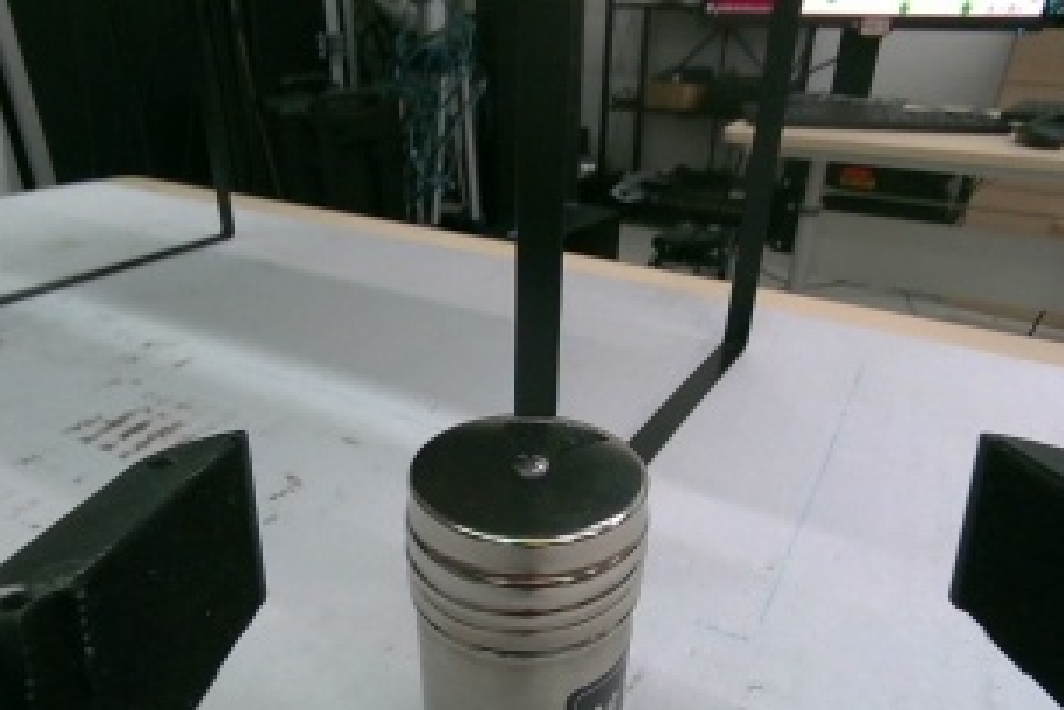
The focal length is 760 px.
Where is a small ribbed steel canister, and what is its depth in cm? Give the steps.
Location: (526, 515)
Opposite edges: (421, 627), (628, 627)
Size in the image = 628 - 421 = 207 px
True size: about 3.4 cm
Depth = focal length * true size / size in the image = 760 * 3.4 / 207 = 12.5 cm
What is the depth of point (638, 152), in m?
3.327
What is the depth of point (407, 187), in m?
2.332
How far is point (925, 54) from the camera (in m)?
2.563
